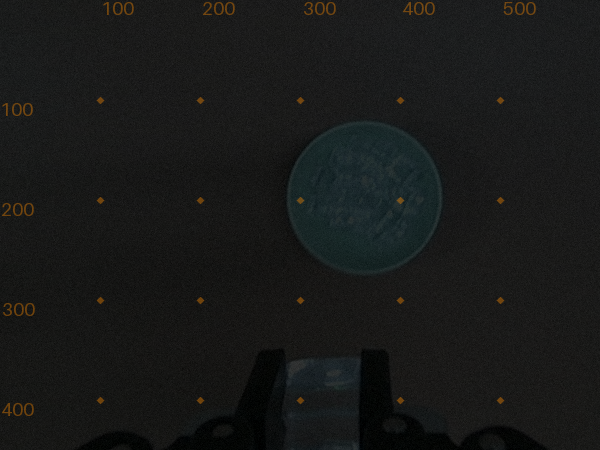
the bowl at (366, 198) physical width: 13.9 cm
